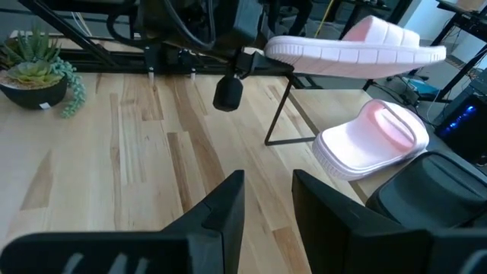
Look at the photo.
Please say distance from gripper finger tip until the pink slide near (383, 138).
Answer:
0.323 m
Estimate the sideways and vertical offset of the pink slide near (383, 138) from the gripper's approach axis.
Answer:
right by 0.190 m and down by 0.074 m
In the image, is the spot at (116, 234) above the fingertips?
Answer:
no
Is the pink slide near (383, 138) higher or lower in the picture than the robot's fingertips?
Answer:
higher
